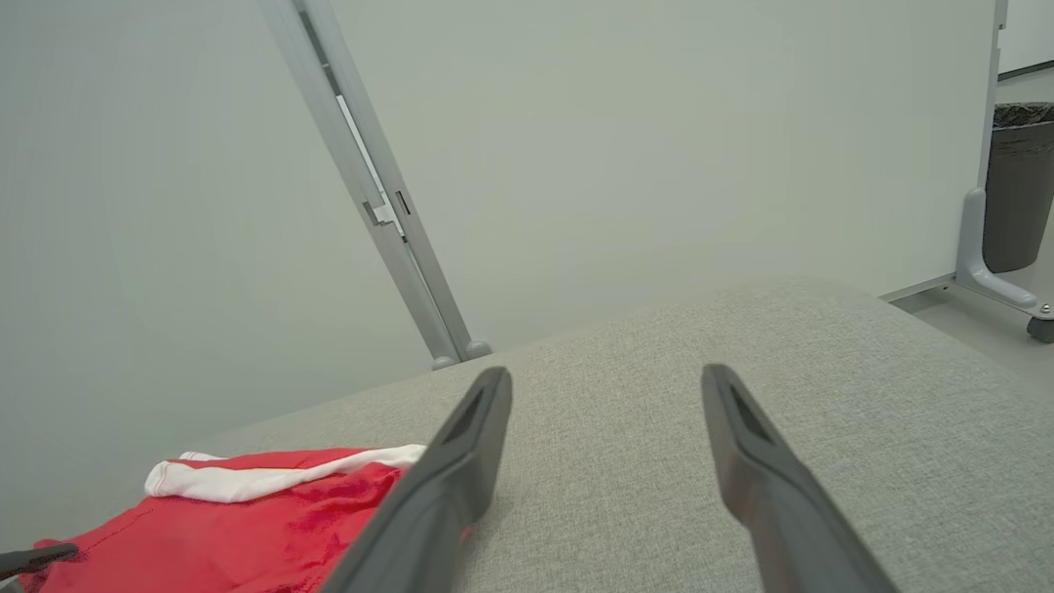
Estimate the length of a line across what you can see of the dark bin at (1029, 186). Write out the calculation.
Actual span ≈ 30.4 cm
Edge pixels: (1021, 267), (1038, 103)
Span in pixels = √((1038 − 1021)² + (267 − 103)²) = 165 px
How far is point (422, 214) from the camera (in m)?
0.675
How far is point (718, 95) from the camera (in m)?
0.673
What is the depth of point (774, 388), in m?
0.301
